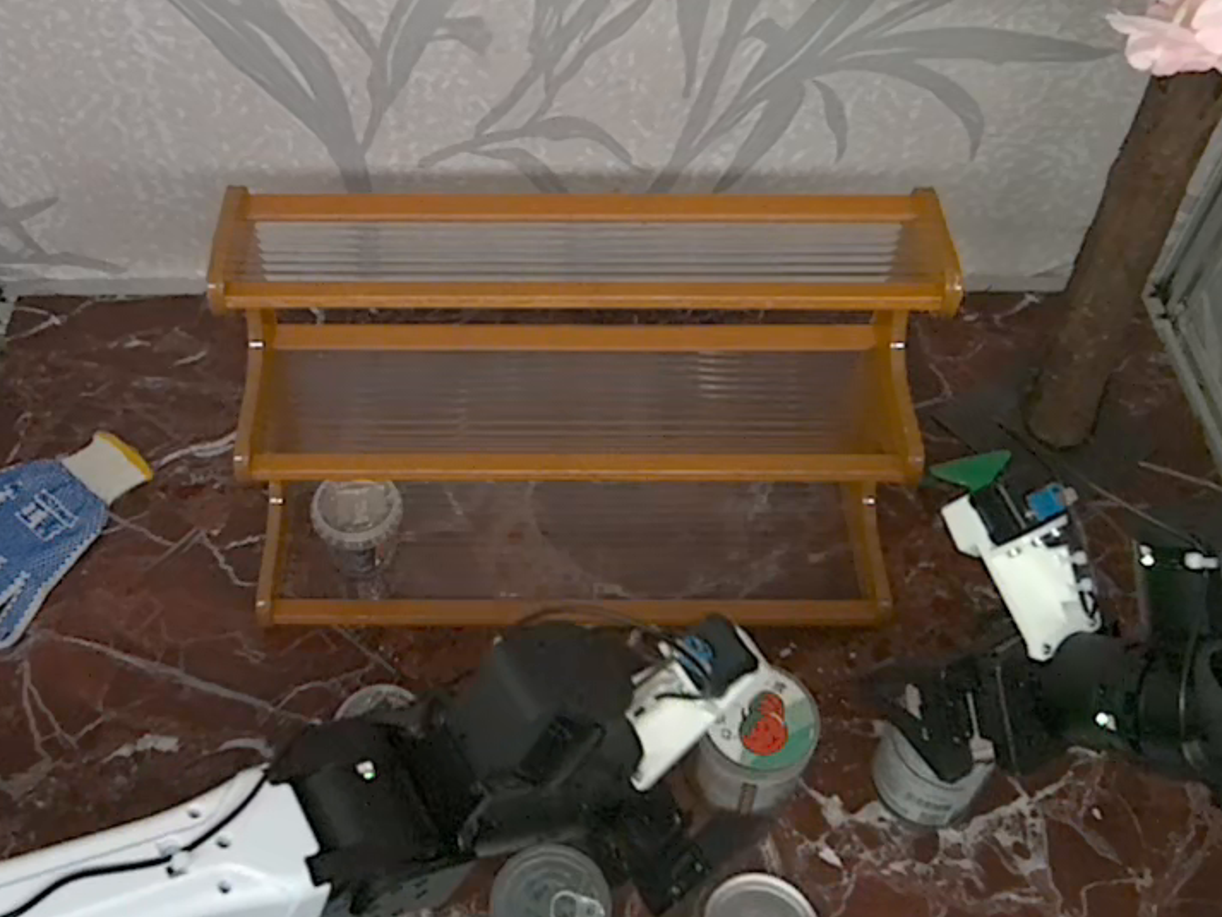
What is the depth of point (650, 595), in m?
1.014
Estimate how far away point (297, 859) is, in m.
0.515
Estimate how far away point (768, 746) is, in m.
0.850
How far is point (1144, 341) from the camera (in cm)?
120.3
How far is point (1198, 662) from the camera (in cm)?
54.8
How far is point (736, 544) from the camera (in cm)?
105.3
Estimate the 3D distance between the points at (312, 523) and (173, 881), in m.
0.489
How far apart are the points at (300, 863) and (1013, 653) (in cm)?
36.9
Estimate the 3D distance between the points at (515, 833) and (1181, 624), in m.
0.320
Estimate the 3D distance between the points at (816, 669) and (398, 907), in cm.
50.6
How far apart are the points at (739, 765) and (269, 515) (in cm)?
41.7
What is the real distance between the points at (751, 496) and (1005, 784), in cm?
29.8
